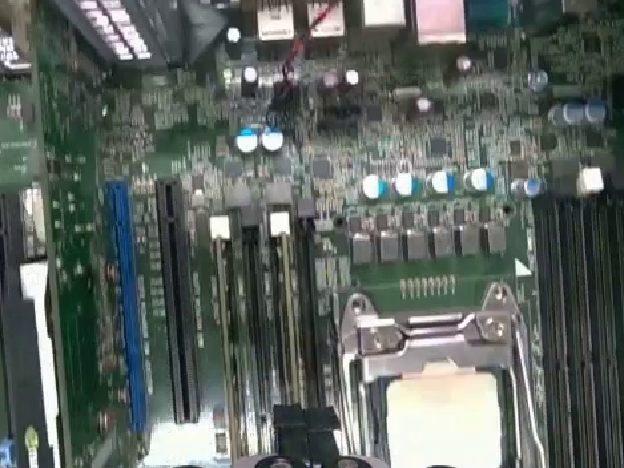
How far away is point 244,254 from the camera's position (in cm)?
19.8

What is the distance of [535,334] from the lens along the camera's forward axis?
0.706 ft

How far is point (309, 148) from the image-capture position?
20.3 cm

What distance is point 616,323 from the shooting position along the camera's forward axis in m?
0.217

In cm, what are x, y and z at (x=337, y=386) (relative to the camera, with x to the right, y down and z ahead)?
(0.9, 5.9, 20.4)

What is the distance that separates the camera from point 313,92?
201 mm

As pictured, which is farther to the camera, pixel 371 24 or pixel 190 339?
pixel 190 339

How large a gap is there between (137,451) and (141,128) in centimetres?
12.1

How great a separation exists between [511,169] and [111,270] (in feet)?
0.506

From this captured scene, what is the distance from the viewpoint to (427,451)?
20.4 cm

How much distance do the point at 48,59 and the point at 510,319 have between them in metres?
0.184

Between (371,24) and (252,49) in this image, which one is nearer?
(371,24)

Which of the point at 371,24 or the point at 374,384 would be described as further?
the point at 374,384

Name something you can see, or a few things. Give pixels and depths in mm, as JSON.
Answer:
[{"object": "processor", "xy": [442, 414], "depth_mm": 204}]

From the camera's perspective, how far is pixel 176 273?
0.196 m

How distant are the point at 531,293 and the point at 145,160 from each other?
16.0 centimetres

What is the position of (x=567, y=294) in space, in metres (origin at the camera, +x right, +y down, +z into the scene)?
(0.100, 0.024, 0.214)

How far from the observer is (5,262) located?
0.603 ft
